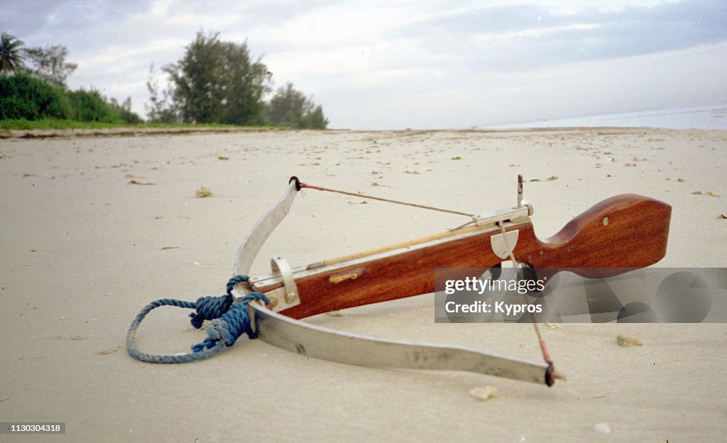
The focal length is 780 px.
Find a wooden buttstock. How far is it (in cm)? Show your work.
Position in the image: (566, 249)
Endpoints: (255, 287), (668, 226)
Size in pixels = √((668 - 255)² + (287 - 226)²) = 417 px
Physical size ≈ 58.3 cm
Depth = focal length · physical size / size in pixels = 780 · 58.3 / 417 = 109.1 cm
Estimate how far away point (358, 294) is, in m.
1.03
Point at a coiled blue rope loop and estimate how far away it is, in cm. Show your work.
Position in the image: (206, 311)
Endpoints: (126, 348), (269, 302)
Size in pixels = √((269 - 126)² + (348 - 302)²) = 150 px
Physical size ≈ 19.1 cm
Depth = focal length · physical size / size in pixels = 780 · 19.1 / 150 = 99.3 cm
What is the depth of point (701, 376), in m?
0.91
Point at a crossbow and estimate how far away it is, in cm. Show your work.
Position in the image: (411, 275)
Endpoints: (127, 336), (665, 238)
Size in pixels = √((665 - 127)² + (336 - 238)²) = 547 px
Physical size ≈ 73.0 cm
Depth = focal length · physical size / size in pixels = 780 · 73.0 / 547 = 104.1 cm
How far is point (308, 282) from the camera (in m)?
1.01
